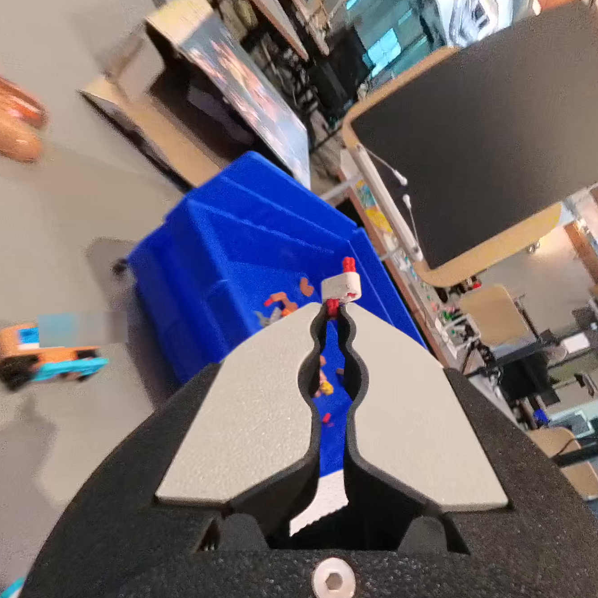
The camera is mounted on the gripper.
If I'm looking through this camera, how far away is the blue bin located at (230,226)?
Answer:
31.0 centimetres
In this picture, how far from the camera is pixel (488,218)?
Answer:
54.9 centimetres
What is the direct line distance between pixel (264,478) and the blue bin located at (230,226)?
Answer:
26.5 centimetres
